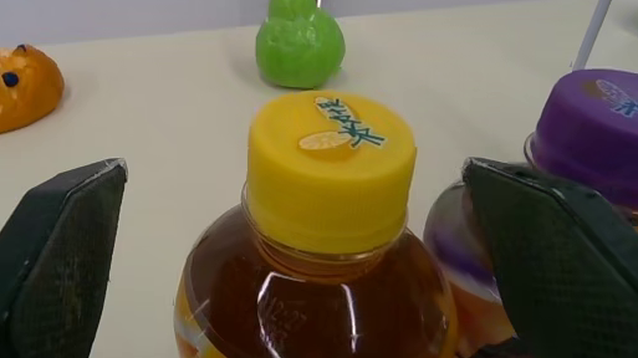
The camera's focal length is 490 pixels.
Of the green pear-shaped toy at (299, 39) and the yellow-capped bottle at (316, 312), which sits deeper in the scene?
green pear-shaped toy

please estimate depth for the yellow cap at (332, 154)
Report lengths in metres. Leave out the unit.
0.074

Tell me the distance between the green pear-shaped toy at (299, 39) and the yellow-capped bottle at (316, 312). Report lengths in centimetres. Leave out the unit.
32.2

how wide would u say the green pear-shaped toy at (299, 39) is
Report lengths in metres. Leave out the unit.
0.069

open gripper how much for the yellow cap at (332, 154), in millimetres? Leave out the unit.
25

